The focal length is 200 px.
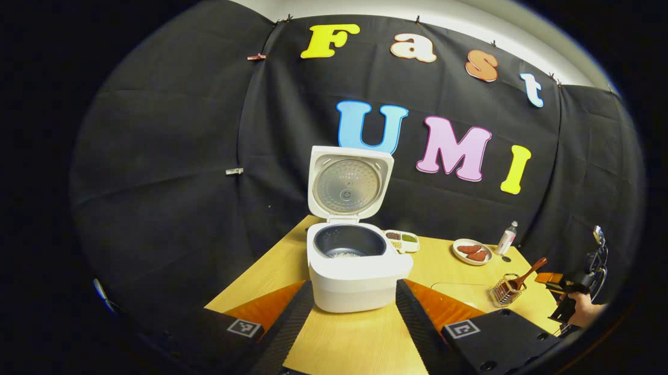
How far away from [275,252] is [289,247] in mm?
60

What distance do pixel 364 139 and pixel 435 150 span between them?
1.092ft

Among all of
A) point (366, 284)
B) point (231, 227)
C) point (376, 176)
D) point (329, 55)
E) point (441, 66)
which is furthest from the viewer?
point (231, 227)

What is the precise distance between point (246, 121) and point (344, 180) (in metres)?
0.685

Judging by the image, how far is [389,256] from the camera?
1.281 ft

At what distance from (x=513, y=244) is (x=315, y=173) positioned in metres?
1.239

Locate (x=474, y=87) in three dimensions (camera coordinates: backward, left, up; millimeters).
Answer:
(-627, -659, 570)

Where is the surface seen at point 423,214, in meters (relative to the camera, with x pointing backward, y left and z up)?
(-0.867, -0.437, -0.150)

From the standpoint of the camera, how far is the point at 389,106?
77.8cm

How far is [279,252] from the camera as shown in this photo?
62.9cm

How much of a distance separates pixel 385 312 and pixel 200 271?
88.2cm

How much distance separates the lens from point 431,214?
85.6cm

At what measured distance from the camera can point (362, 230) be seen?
1.870 feet

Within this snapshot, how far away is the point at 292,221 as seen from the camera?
41.52 inches

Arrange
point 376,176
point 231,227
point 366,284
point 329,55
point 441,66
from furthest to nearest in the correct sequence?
1. point 231,227
2. point 329,55
3. point 441,66
4. point 376,176
5. point 366,284

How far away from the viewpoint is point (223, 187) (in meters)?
0.861

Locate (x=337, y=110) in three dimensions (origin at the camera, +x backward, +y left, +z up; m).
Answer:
(-0.836, -0.010, 0.406)

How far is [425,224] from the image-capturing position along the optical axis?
87.6 centimetres

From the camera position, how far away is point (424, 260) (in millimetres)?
625

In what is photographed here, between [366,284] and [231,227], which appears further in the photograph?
[231,227]

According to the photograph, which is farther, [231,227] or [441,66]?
[231,227]

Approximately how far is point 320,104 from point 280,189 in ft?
1.748

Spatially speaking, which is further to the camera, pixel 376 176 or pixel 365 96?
pixel 365 96
